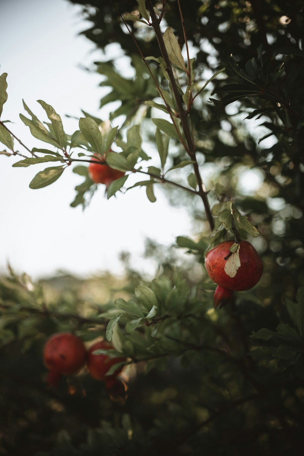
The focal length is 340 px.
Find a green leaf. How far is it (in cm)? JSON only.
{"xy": [55, 123], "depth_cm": 43.0}
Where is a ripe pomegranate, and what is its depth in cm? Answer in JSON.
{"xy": [238, 272], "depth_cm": 40.7}
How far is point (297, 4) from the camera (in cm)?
55.8
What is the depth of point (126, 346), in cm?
54.0
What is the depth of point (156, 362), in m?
0.54
